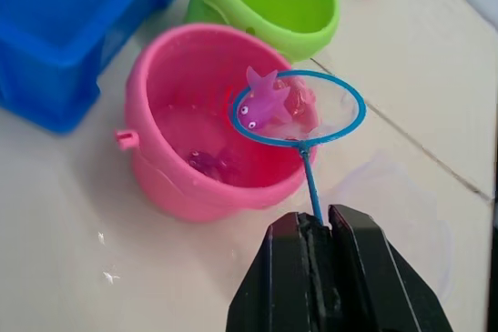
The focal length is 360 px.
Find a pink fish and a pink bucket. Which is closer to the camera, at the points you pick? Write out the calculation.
Pink fish: pixel (264, 105), depth ≈ 19.4 cm
Pink bucket: pixel (177, 116), depth ≈ 26.7 cm
Comparison: 19.4 < 26.7
Closer to the camera: pink fish
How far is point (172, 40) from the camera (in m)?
0.20
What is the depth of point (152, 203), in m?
0.26
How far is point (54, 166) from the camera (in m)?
0.23
